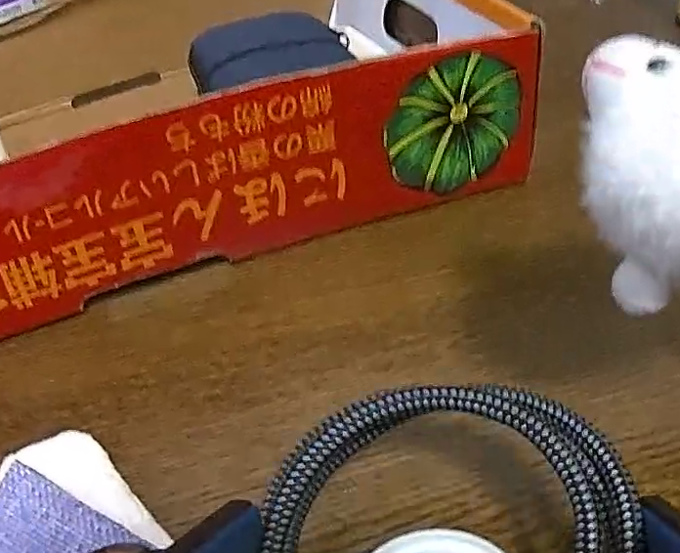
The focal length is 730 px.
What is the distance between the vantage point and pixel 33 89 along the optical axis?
1.397 feet

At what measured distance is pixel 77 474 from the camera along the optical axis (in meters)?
0.192

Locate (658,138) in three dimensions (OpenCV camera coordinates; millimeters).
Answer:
(62, -29, 133)

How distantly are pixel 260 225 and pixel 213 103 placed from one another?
5.5 centimetres

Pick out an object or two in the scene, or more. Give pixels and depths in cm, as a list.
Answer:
- red cardboard box (140, 196): 24.8 cm
- purple cloth (61, 540): 15.9 cm
- cluttered worktop (354, 345): 23.8 cm

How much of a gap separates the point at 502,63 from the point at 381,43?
0.494ft

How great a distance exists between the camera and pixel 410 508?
18.6cm

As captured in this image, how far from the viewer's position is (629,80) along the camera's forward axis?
144 mm

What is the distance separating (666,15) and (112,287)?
0.452 meters

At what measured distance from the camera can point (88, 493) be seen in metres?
0.187

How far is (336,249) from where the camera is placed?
0.280 meters

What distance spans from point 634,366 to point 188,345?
0.149m

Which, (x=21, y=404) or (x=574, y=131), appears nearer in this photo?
(x=21, y=404)

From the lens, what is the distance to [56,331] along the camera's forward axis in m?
0.262

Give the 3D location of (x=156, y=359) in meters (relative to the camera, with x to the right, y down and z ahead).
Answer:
(-0.063, 0.027, 0.243)

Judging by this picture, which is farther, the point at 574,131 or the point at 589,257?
the point at 574,131

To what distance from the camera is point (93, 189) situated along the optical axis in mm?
239

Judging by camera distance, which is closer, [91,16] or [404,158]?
[404,158]
